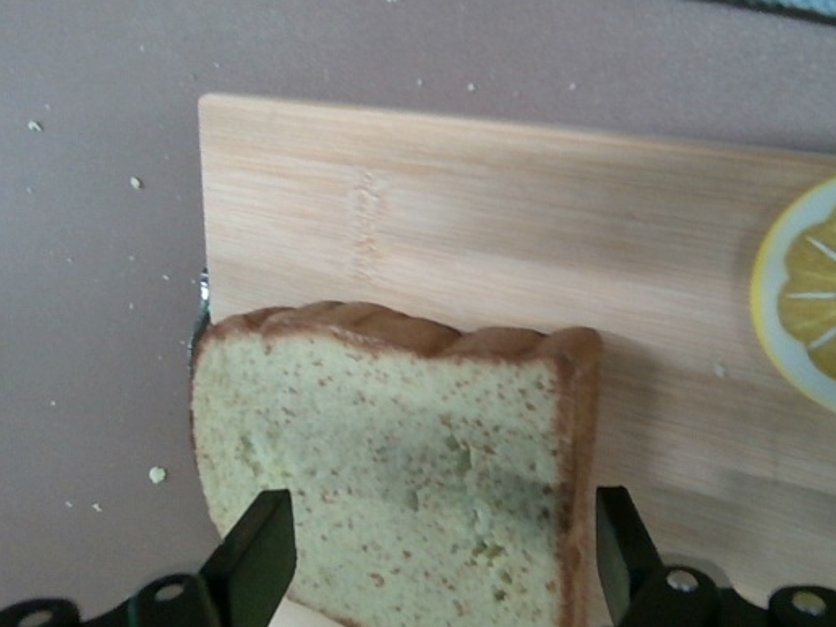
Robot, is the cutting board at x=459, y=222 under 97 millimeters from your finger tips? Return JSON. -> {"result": true}
